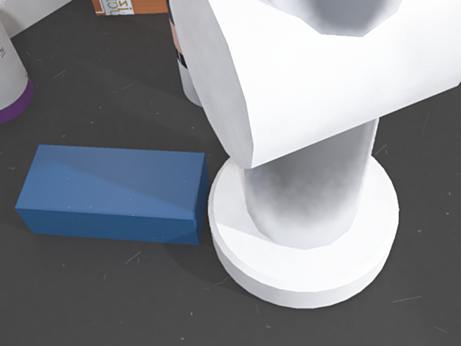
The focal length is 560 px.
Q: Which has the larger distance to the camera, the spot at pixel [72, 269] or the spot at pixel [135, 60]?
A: spot at pixel [135, 60]
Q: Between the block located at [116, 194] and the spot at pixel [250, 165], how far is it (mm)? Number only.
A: 171
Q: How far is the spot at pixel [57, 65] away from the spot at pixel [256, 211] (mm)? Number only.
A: 275
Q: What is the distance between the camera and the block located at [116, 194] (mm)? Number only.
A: 388
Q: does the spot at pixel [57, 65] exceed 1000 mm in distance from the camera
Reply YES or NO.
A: NO.
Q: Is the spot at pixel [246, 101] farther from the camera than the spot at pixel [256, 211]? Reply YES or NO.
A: NO.
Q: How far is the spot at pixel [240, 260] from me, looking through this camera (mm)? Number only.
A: 357
